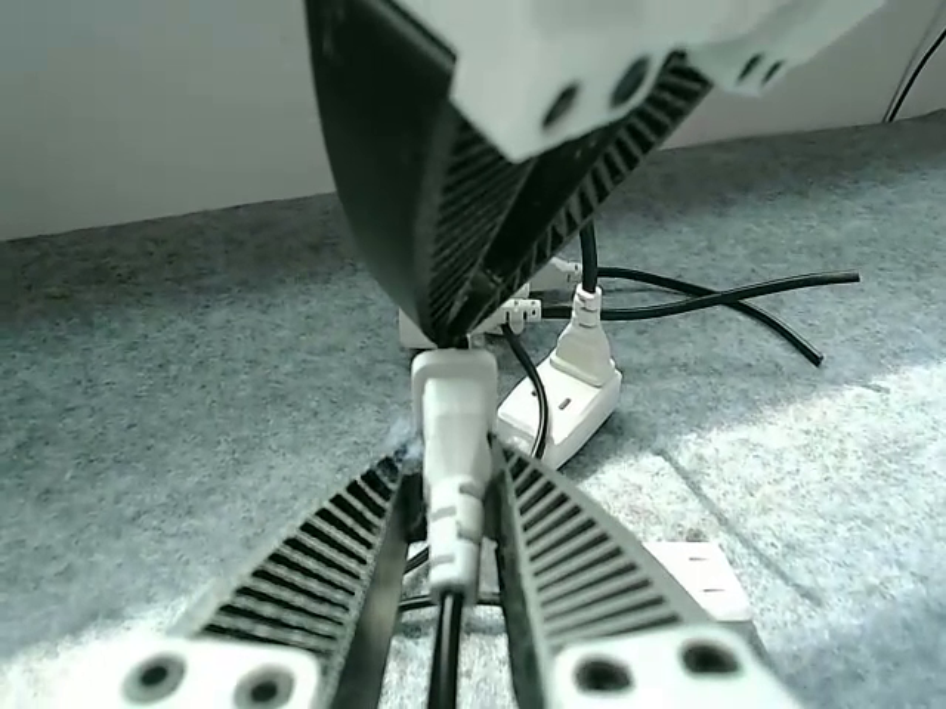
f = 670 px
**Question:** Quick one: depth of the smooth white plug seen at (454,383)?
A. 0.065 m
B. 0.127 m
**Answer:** B. 0.127 m

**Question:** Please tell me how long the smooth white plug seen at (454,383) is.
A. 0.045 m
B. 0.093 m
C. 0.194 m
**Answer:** A. 0.045 m

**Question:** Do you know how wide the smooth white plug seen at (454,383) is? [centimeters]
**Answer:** 1.2 cm

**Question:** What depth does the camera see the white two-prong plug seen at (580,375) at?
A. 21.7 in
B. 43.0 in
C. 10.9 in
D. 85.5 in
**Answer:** C. 10.9 in

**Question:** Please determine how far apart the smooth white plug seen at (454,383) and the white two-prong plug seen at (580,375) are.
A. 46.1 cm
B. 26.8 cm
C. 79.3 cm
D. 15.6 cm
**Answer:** D. 15.6 cm

